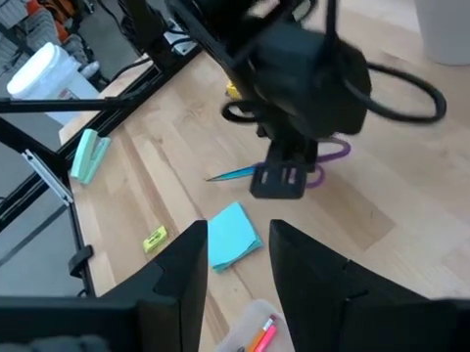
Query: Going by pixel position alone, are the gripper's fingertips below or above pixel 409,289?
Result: above
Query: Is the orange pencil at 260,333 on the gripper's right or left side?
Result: right
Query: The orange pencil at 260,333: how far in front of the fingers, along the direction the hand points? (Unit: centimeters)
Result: 18.6
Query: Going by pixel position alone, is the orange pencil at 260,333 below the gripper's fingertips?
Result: yes
